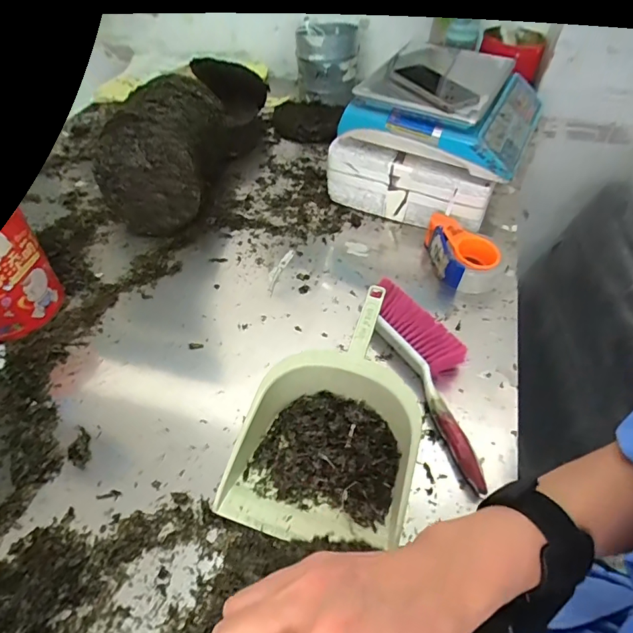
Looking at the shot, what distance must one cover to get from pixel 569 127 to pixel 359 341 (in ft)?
3.60

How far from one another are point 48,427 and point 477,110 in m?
0.84

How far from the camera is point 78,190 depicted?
103.6cm

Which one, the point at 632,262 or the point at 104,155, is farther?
the point at 632,262

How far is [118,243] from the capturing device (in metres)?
0.92

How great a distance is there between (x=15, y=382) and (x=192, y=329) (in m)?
0.27

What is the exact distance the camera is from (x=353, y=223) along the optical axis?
0.97 meters

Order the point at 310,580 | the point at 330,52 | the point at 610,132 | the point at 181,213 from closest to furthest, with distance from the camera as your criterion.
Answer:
1. the point at 310,580
2. the point at 181,213
3. the point at 330,52
4. the point at 610,132

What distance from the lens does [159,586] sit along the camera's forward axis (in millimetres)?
512

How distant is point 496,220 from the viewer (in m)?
1.03

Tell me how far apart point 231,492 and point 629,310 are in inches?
38.66

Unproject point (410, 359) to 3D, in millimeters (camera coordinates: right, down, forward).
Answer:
(147, 67, 706)

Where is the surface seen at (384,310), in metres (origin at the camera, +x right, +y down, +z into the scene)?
(0.113, -0.009, 0.748)

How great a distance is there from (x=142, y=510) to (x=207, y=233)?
1.821ft

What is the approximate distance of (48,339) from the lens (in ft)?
2.40

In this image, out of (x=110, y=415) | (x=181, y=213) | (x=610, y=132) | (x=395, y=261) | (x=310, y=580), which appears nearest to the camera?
(x=310, y=580)

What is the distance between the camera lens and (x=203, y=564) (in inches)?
20.64

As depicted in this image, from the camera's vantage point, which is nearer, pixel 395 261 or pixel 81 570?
pixel 81 570

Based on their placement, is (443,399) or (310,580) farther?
(443,399)

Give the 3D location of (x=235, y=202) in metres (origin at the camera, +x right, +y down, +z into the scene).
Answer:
(-0.179, -0.253, 1.004)

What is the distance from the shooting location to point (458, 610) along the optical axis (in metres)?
0.21

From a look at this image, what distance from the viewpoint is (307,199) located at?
1.01 metres

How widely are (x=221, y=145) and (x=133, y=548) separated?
819 millimetres
